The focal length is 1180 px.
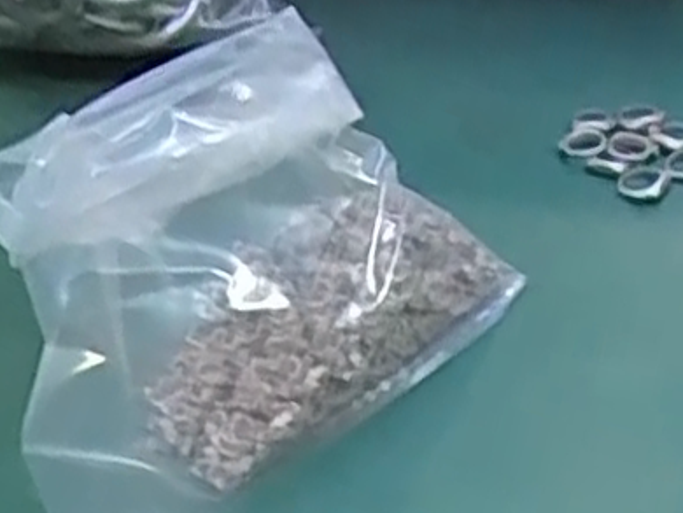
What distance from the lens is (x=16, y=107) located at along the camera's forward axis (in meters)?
0.663

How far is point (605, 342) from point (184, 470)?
0.569ft

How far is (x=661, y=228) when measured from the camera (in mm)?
517

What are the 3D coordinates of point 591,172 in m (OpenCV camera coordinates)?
(0.119, -0.040, 0.553)

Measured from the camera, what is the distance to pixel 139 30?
0.672 metres

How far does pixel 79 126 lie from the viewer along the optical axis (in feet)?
1.272

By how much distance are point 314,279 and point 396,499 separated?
0.095m

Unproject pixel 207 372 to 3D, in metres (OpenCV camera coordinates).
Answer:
(-0.052, 0.045, 0.465)

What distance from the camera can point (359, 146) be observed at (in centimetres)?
46.2

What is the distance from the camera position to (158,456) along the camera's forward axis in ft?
1.491

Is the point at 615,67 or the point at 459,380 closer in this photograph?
the point at 459,380

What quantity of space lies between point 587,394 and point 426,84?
219 mm

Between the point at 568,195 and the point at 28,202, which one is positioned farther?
the point at 568,195

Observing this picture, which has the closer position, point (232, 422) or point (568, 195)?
point (232, 422)

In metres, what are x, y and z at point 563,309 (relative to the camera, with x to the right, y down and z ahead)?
(0.093, 0.022, 0.491)

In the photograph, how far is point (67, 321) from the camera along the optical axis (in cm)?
42.2

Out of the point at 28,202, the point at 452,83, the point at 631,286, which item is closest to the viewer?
the point at 28,202

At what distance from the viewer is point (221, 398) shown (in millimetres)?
462

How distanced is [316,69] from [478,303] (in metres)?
0.127

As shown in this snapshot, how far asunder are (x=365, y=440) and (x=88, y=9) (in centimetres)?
31.9

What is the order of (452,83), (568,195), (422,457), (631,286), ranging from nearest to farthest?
(422,457)
(631,286)
(568,195)
(452,83)

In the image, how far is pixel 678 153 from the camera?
0.547m

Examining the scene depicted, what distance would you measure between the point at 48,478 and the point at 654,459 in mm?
218
